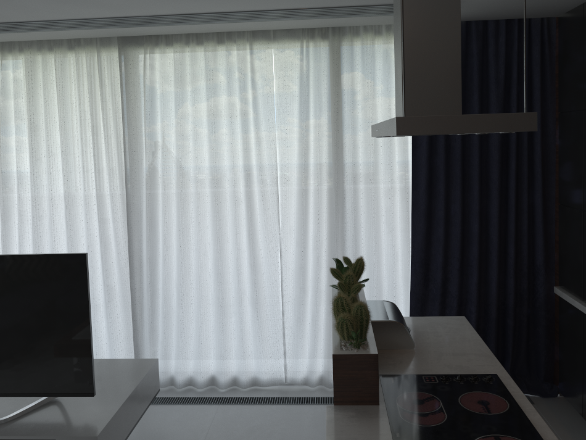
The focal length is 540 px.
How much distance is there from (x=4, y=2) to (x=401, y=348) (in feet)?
8.76

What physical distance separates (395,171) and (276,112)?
36.6 inches

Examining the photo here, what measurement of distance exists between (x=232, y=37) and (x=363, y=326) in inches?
92.2

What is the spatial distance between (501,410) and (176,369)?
2601 mm

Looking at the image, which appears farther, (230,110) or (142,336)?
(142,336)

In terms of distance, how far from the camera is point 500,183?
365 cm

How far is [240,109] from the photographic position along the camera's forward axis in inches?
149

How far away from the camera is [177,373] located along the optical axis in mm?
4084

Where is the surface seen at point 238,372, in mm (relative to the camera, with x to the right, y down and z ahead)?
(-398, 1105, 4080)

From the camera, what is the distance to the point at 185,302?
4.00 meters

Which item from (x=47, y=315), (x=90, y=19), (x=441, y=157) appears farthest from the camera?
(x=441, y=157)

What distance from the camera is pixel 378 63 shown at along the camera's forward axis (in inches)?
146

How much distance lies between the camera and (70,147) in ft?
12.9

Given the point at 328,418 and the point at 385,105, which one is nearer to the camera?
the point at 328,418

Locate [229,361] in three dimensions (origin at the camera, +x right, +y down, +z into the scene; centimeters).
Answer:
(-46, 102, 407)

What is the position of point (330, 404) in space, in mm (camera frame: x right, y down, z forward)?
(258, 1246, 3813)

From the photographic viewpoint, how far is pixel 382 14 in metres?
3.25

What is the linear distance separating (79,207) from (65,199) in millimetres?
120

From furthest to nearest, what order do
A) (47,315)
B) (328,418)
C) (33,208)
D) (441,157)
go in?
(33,208) → (441,157) → (47,315) → (328,418)

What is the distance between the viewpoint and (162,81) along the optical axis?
12.4ft

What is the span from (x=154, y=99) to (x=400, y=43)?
2127mm

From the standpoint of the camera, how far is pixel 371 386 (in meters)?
2.17
